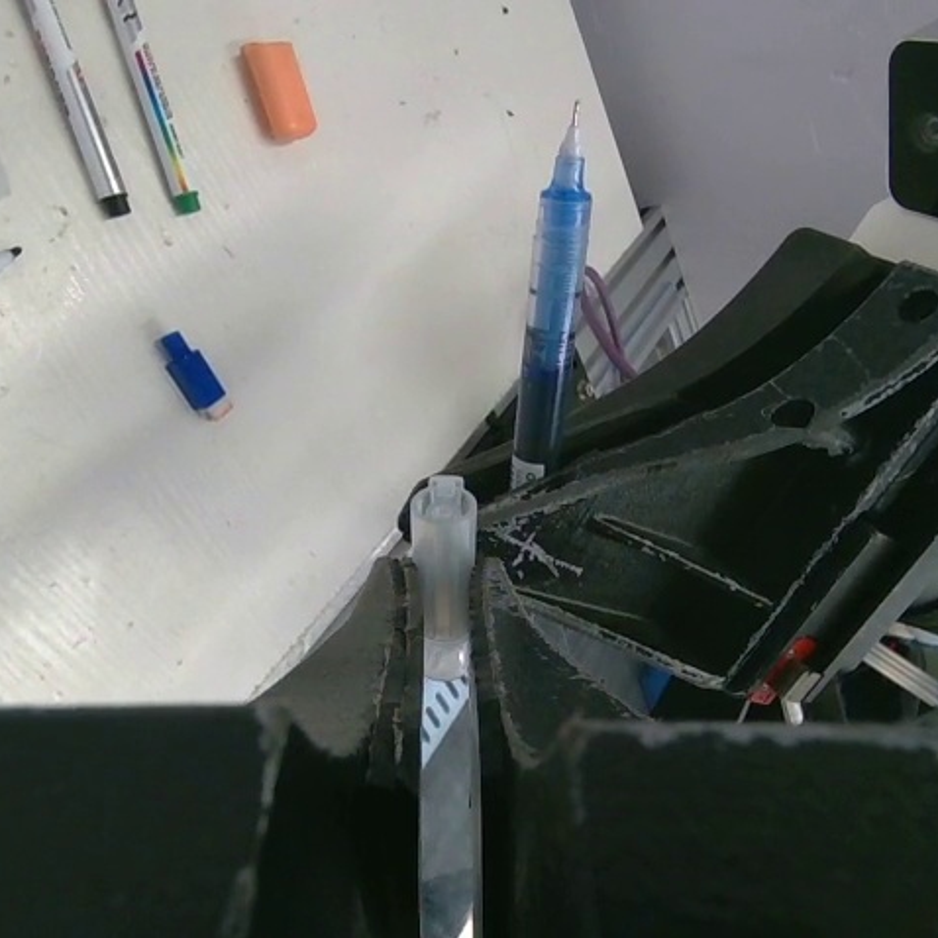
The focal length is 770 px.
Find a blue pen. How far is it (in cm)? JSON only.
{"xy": [564, 214], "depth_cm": 13.4}
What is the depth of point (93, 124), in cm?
29.3
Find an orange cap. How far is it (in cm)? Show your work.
Position in the image: (273, 67)
Edges: (257, 96), (303, 81)
Size in pixels = √((303 − 257)² + (96 − 81)²) = 48 px
Real size ≈ 2.3 cm
Depth = focal length × real size ÷ size in pixels = 770 × 2.3 ÷ 48 = 36.9 cm
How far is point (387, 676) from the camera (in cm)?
8.9
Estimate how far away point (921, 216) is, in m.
0.19
